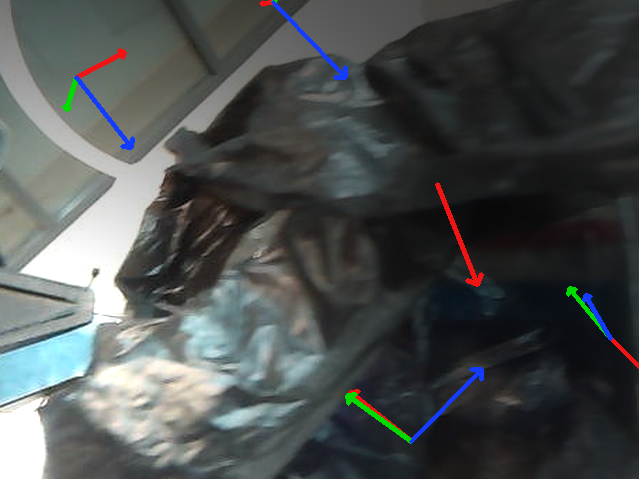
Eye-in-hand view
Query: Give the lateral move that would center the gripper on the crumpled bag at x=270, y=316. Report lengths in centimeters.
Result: Right by 1.3 centimetres.
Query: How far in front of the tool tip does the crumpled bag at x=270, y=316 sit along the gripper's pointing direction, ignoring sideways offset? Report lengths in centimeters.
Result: About 3.5 centimetres.
